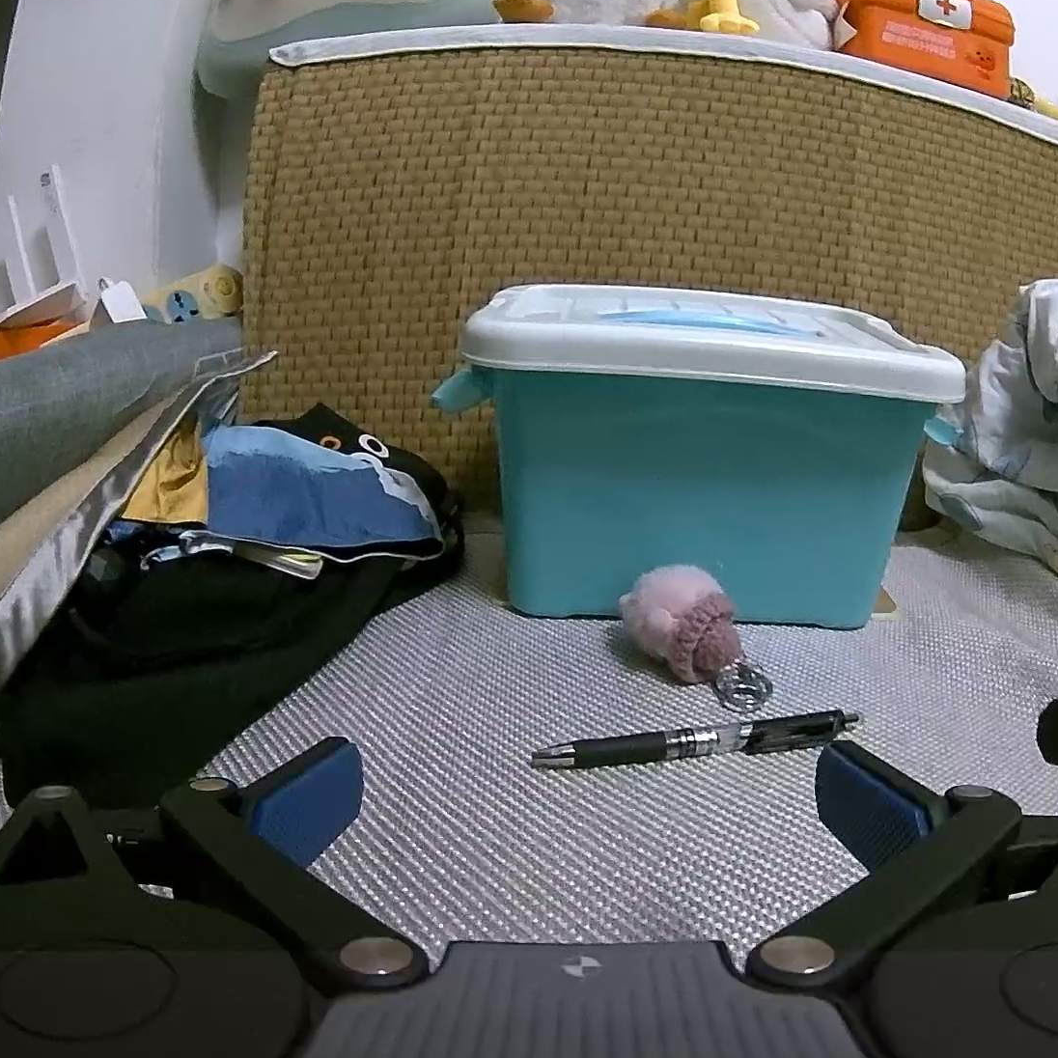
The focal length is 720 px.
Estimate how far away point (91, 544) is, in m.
0.29
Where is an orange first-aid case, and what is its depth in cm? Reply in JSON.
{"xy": [911, 21], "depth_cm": 50.8}
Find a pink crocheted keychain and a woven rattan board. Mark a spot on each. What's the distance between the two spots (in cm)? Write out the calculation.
Pink crocheted keychain: at (675, 614), depth ~ 33.3 cm
Woven rattan board: at (423, 182), depth ~ 52.7 cm
Difference in the image plane ~ 38.5 cm
Depth difference = 52.7 - 33.3 = 19.4 cm
Straight-line distance = sqrt(difference in the image plane**2 + depth difference**2) = sqrt(38.5**2 + 19.4**2) = 43.1 cm
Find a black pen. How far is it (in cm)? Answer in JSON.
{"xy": [718, 736], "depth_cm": 29.0}
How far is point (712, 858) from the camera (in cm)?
23.5
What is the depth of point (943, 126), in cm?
51.7
